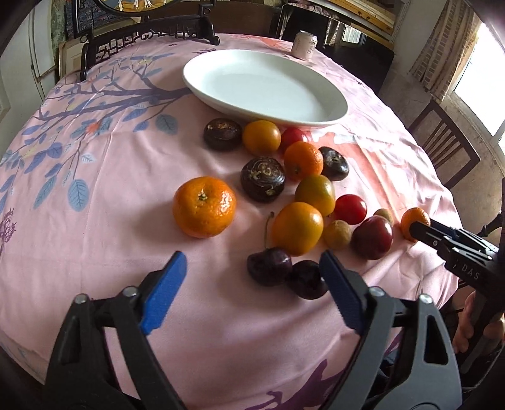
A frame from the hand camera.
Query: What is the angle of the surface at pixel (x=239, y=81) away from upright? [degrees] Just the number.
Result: 88
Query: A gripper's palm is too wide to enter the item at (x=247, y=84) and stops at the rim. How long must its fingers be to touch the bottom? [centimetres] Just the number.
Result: 2.9
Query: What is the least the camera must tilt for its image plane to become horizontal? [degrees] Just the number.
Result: 33
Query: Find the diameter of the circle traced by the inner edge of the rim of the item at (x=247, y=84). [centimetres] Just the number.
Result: 24.4
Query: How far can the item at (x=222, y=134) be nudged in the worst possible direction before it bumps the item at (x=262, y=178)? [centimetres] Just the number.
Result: 3.1
